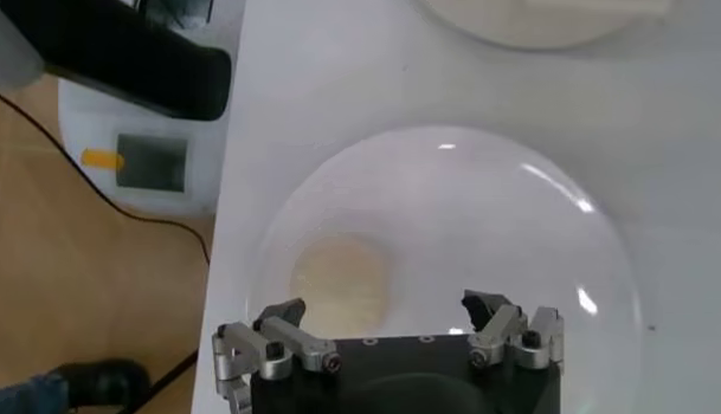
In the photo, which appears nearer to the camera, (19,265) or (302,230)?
(302,230)

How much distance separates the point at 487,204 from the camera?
0.333 metres

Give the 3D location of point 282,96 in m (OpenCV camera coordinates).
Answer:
(-0.071, -0.101, 0.358)

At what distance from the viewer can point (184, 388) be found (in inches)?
40.75

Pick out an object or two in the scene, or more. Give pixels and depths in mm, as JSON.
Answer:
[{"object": "pale bun", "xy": [340, 278], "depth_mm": 329}, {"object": "plate", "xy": [539, 225], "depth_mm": 329}]

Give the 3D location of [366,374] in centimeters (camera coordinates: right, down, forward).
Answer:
(0.2, 6.1, 14.2)

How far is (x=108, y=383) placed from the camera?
980 mm

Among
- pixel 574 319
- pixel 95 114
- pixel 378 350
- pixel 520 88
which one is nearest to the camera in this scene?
pixel 378 350

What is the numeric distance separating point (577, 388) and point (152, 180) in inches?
33.87

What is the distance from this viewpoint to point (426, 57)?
360 mm

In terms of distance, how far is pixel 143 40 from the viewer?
2.343 feet

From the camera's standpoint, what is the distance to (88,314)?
1.077 metres

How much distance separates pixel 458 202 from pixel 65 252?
1199 millimetres

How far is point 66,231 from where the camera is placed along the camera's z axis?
1101mm

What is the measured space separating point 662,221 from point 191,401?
1.119 metres

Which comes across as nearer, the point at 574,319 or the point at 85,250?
the point at 574,319

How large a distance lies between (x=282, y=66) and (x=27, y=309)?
1.202 metres

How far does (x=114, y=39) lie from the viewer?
66.5cm
